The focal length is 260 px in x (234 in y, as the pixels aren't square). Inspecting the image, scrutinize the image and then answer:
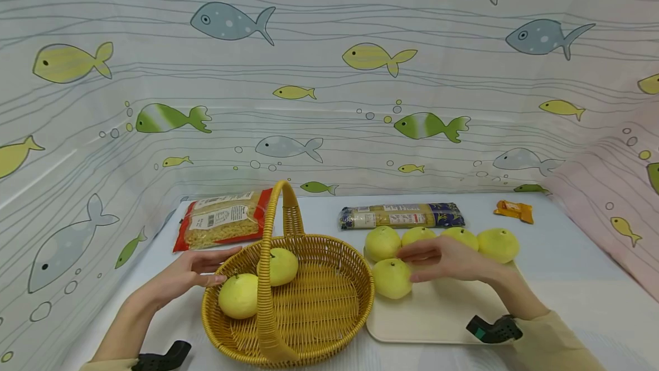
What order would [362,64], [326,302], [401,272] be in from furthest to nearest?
1. [362,64]
2. [326,302]
3. [401,272]

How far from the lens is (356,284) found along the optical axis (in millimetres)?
496

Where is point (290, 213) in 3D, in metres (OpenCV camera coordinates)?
(-0.071, 0.056, 0.474)

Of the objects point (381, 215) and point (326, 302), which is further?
point (381, 215)

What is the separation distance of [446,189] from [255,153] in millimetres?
520

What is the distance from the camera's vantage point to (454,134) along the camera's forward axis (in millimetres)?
610

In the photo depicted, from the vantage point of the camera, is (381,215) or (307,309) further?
(381,215)

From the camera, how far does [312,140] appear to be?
638 mm

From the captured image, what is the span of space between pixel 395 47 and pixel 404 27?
39mm

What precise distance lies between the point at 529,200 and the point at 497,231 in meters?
0.299

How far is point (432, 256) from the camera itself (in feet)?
1.558

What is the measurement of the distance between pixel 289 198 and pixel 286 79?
29.4cm

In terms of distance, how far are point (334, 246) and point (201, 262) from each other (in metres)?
0.232

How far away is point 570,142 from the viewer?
565 mm

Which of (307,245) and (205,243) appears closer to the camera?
(307,245)

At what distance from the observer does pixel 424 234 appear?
0.499 meters

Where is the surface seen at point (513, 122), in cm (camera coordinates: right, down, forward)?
(41.7, -16.1, 58.2)

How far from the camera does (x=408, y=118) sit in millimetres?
595

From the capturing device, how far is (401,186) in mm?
699

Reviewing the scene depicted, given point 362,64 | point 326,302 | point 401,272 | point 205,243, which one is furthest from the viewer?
point 205,243

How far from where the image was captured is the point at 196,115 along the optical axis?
59.1cm

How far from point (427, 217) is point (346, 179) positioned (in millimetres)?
227

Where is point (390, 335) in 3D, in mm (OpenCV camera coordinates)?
(100, 271, 426)
